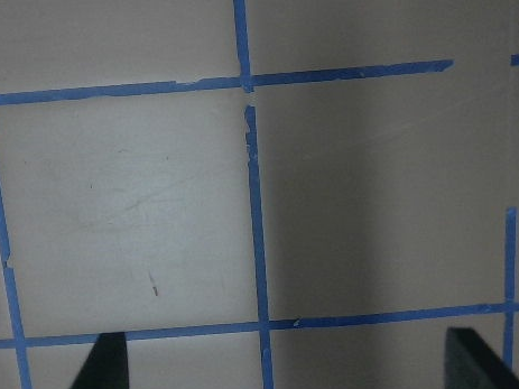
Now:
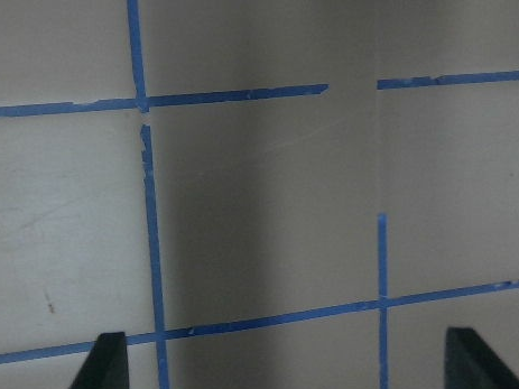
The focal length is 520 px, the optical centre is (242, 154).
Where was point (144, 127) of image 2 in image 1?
[248, 107]
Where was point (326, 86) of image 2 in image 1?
[451, 63]
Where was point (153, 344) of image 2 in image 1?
[256, 333]
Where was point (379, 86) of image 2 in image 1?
[513, 62]
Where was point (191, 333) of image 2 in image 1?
[295, 325]
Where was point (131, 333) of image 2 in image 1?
[234, 321]
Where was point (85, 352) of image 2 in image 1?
[187, 337]
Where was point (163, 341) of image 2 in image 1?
[266, 331]
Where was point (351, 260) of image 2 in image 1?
[474, 257]
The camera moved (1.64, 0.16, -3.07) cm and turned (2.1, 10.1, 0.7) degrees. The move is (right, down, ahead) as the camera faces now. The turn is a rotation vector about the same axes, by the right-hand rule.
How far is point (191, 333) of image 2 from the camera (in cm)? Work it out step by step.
In image 1: (295, 325)
Lens distortion: small
With the camera's turn undone = (295, 325) rotated by (-2.1, -10.1, -0.7) degrees = (205, 346)
Parallax in x = 205 - 191 = 14 px
Pixels from centre = 205 - 242 = -37 px
Depth = (focal length × move right - pixels from centre × move ahead) / parallax = (520 × 1.64 - (-37) × (-3.07)) / 14 = (852.8 - 113.59) / 14 = 739.21 / 14 = 52.8 cm
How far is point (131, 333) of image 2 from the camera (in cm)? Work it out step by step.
In image 1: (234, 321)
Lens distortion: small
With the camera's turn undone = (234, 321) rotated by (-2.1, -10.1, -0.7) degrees = (143, 346)
Parallax in y = 346 - 333 = 13 px
Pixels from centre = 346 - 154 = 192 px
Depth = (focal length × move down - pixels from centre × move ahead) / parallax = (520 × 0.16 - 192 × (-3.07)) / 13 = (83.2 - (-589.44)) / 13 = 672.64 / 13 = 51.7 cm
